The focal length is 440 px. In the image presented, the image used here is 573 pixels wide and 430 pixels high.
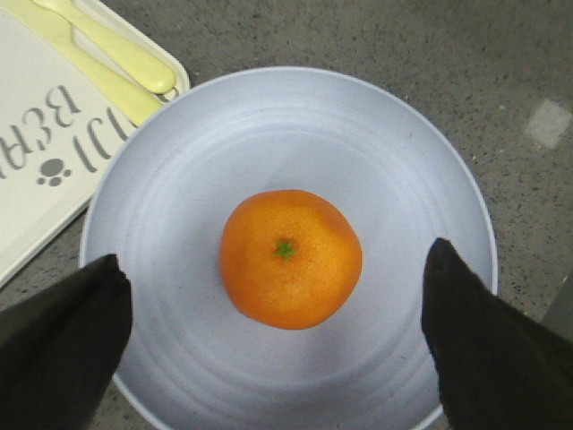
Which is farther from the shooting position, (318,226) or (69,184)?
(69,184)

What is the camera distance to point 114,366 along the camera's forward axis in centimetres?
9.5

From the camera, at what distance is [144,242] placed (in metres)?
0.262

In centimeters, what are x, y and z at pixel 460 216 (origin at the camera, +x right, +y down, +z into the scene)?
(10.1, 1.2, 25.7)

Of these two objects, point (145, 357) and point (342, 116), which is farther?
point (342, 116)

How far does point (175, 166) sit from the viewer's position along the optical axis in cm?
27.3

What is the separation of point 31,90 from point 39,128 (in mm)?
31

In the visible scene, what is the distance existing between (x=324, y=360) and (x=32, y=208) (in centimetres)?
19.6

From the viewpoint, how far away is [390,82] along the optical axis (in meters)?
0.314

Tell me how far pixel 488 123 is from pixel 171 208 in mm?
219

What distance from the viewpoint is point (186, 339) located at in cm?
24.6

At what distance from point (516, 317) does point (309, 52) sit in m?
0.274

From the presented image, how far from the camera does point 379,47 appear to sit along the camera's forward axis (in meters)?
0.324

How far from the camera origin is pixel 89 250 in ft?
0.765

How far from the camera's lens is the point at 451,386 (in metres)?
0.090

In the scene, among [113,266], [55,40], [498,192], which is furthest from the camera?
[55,40]

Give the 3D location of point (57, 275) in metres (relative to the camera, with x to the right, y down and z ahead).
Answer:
(-0.133, 0.047, 0.257)

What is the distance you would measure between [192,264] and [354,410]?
0.394 feet

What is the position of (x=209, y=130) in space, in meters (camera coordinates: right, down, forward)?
(-0.050, -0.041, 0.279)

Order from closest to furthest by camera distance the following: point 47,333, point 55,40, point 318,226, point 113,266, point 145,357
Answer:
point 47,333 → point 113,266 → point 318,226 → point 145,357 → point 55,40

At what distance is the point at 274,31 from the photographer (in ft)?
1.072

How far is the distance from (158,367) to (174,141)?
0.428 ft
